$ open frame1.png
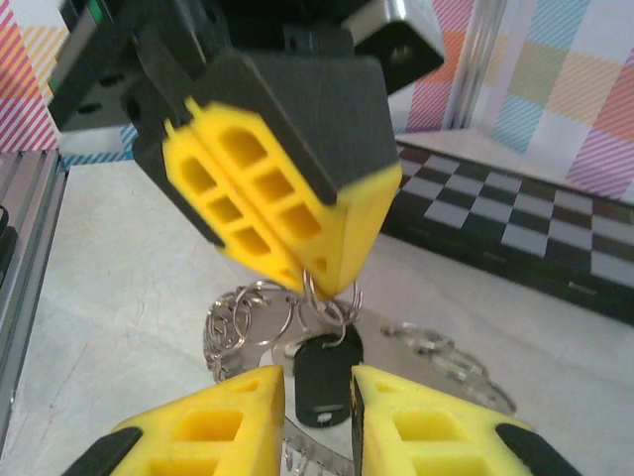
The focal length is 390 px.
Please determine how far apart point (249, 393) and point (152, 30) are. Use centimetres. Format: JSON {"result_cm": 7.6}
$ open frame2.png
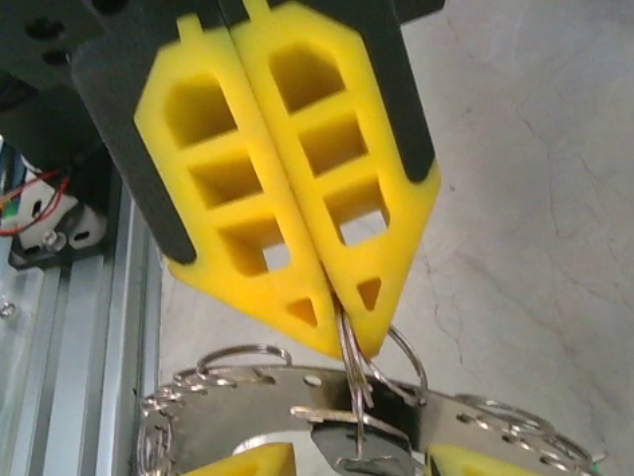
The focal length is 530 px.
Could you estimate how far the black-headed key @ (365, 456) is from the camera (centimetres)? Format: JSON {"result_cm": 12.1}
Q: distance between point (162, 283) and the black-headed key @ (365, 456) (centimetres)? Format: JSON {"result_cm": 21.7}
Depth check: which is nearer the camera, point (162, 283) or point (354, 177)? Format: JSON {"result": "point (354, 177)"}
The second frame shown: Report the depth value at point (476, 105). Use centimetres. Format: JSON {"result_cm": 32.4}
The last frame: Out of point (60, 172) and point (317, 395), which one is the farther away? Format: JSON {"result": "point (60, 172)"}
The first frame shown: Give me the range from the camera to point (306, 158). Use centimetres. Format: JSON {"result_cm": 8.3}
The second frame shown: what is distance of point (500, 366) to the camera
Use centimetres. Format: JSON {"result_cm": 23.1}
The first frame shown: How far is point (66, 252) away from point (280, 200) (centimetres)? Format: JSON {"result_cm": 37.9}
